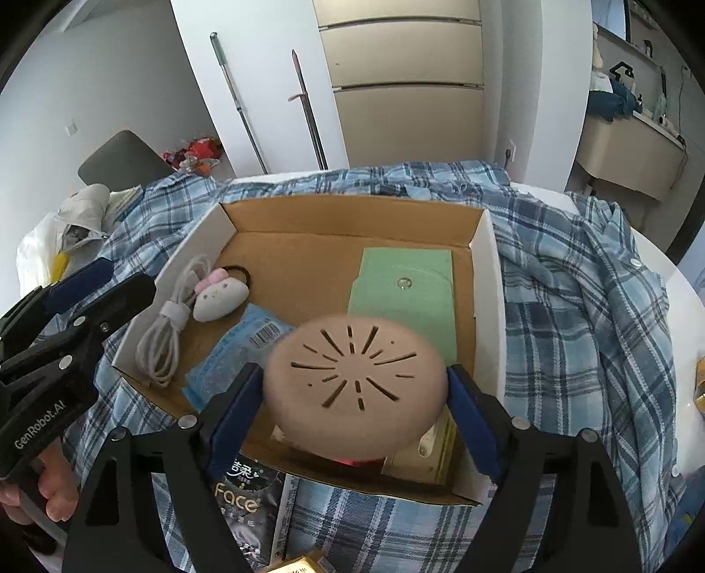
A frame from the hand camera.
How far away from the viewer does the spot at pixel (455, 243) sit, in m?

0.20

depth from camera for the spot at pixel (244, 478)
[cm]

11

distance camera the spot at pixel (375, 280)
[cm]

19

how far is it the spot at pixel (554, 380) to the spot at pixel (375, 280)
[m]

0.14

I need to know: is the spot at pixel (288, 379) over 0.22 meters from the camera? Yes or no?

No.

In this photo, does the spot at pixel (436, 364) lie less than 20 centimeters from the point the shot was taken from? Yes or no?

Yes.

